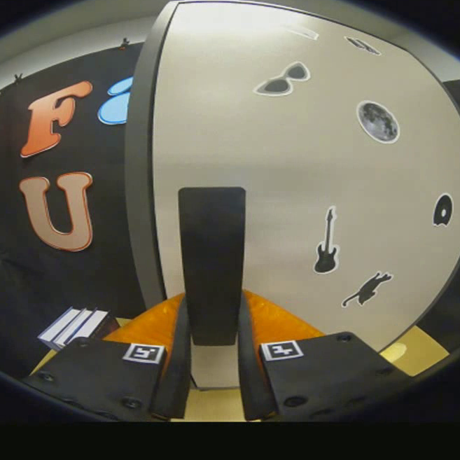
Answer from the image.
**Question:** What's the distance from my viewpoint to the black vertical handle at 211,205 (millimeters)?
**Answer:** Roughly 107 mm.

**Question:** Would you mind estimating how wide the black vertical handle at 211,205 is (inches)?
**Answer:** 1.2 in

